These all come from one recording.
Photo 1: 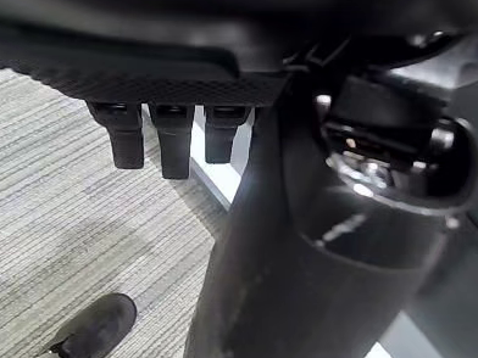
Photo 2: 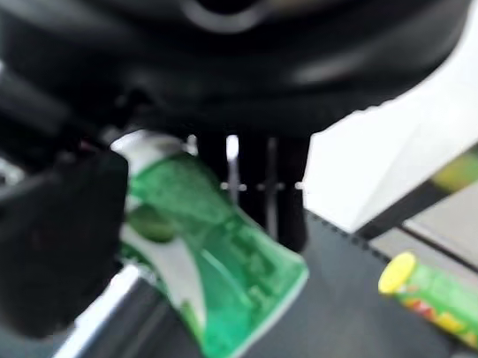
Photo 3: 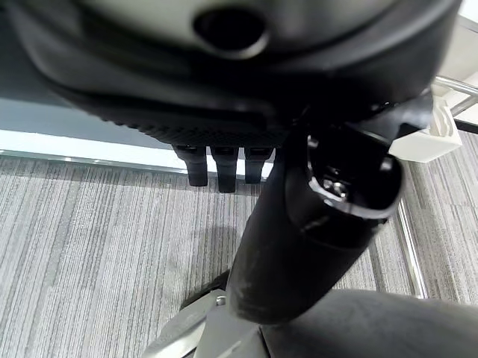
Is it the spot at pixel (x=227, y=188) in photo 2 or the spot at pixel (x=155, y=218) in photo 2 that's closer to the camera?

the spot at pixel (x=155, y=218) in photo 2

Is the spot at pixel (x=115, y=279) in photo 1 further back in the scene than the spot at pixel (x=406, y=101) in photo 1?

yes

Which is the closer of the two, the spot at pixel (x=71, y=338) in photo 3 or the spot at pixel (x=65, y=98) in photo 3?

the spot at pixel (x=65, y=98) in photo 3

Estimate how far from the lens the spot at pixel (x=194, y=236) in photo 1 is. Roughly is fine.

59cm

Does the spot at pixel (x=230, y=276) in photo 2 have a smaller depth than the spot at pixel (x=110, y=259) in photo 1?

yes

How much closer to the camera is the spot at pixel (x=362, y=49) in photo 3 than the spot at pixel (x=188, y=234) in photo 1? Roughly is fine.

54cm

